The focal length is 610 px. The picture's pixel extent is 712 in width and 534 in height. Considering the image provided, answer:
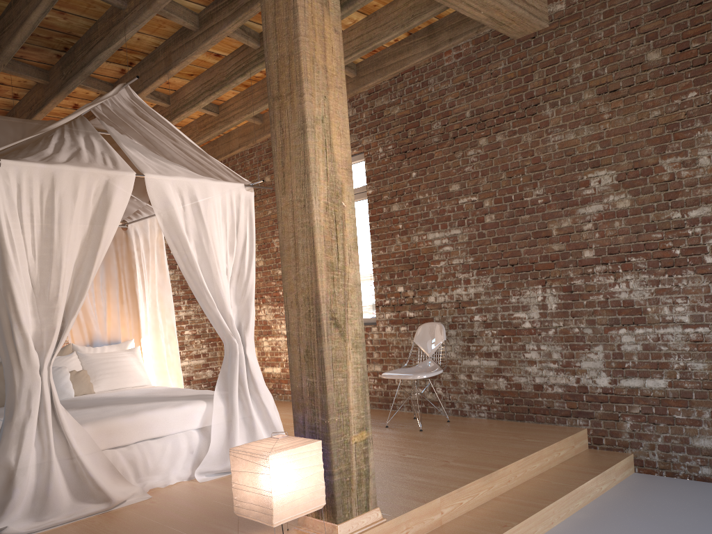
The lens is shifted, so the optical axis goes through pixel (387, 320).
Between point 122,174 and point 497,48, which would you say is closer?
point 122,174

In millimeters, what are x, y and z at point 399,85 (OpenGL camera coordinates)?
(114, 2251, -5896)

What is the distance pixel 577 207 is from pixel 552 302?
30.3 inches

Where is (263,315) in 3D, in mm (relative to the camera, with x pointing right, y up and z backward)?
(-1542, 59, -7662)

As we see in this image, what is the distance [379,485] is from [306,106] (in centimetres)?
223

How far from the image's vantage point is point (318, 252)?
2.93m

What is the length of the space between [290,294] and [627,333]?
2.74 meters

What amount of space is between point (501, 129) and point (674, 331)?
85.1 inches

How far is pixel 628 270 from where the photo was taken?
4538 mm

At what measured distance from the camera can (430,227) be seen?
5769mm

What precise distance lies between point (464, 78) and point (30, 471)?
4446 mm

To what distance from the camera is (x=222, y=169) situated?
461cm

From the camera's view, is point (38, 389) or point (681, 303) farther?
point (681, 303)

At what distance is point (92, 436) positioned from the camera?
12.8 ft

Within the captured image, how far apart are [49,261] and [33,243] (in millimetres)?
132

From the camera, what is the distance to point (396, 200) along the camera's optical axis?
6027 mm

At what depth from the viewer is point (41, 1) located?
13.3ft

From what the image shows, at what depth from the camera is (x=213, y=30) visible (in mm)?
4767

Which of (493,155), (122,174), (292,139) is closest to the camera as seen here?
(292,139)

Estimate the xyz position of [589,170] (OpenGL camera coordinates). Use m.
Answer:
(1.54, 1.14, -4.69)

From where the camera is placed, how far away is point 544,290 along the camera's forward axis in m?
5.01

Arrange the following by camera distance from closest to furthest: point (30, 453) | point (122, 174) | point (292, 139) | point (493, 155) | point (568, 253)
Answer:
point (292, 139) < point (30, 453) < point (122, 174) < point (568, 253) < point (493, 155)

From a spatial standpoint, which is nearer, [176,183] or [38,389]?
[38,389]
